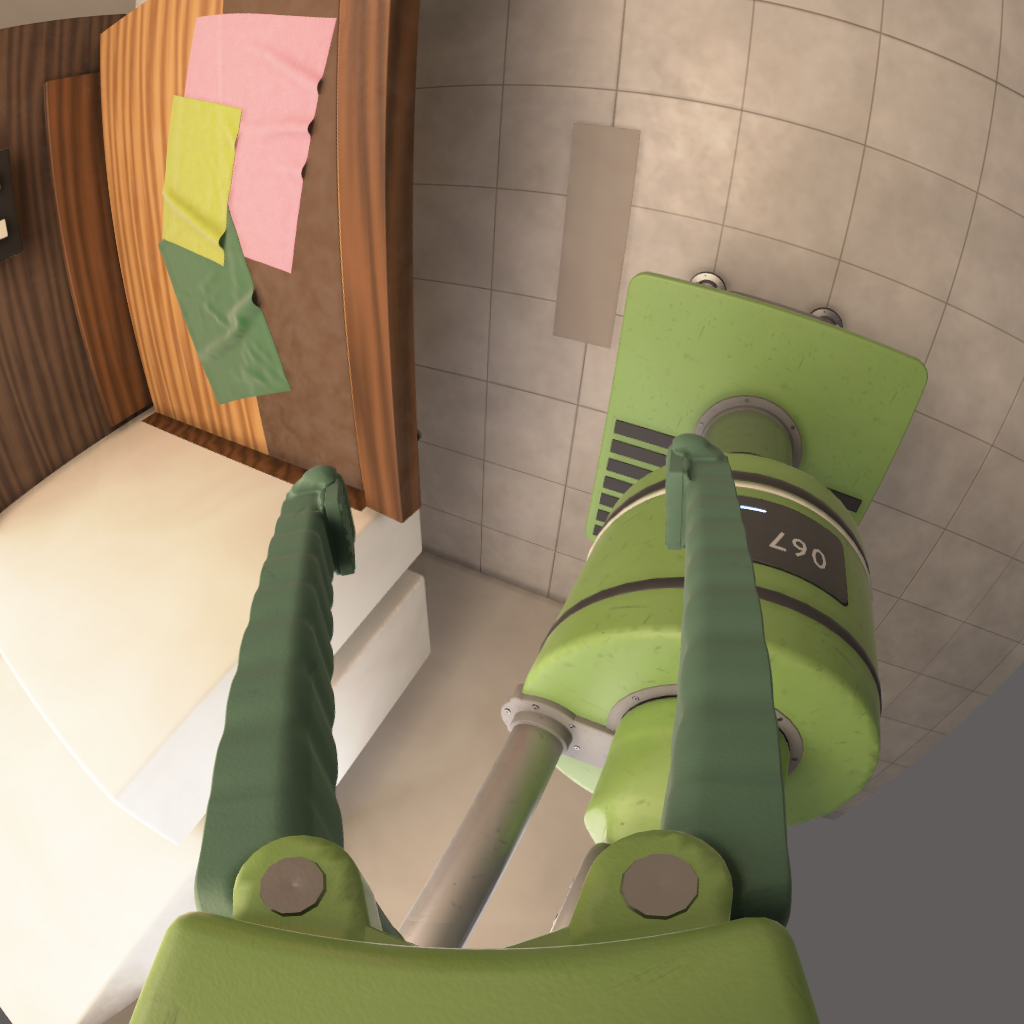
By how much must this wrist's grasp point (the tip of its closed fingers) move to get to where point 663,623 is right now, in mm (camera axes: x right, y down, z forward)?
(108, 87, 116)

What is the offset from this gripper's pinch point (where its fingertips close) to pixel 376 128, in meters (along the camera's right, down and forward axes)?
(-0.172, -0.485, 0.304)

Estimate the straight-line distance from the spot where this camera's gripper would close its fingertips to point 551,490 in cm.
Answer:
153.2

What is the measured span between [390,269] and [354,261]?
6.3 centimetres

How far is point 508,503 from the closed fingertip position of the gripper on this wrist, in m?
1.641

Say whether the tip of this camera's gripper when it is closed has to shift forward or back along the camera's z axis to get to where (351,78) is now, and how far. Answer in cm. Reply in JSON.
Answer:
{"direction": "forward", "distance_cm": 27.1}

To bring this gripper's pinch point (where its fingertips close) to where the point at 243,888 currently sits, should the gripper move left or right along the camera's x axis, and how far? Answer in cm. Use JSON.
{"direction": "left", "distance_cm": 3.2}

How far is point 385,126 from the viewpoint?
0.531 meters

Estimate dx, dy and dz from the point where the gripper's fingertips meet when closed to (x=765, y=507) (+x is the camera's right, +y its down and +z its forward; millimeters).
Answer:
(228, 6, 196)

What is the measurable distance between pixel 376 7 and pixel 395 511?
81.8 cm

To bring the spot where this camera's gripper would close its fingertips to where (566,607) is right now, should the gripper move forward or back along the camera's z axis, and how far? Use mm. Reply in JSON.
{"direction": "forward", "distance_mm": 243}

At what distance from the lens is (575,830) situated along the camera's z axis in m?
1.347

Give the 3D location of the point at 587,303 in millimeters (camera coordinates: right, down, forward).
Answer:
(203, -561, 1329)

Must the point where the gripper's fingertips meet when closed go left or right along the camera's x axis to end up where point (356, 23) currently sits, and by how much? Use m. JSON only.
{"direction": "left", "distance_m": 0.199}

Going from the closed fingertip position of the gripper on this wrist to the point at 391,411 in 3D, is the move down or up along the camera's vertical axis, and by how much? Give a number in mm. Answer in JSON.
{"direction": "up", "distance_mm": 149}

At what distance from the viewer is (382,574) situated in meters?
1.059

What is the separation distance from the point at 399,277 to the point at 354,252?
77 millimetres

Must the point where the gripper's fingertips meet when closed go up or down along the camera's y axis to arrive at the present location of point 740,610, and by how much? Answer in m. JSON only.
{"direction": "down", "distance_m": 0.031}

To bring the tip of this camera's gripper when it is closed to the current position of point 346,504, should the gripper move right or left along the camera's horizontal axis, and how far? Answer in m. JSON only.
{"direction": "left", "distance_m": 0.070}

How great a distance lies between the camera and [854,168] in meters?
0.834
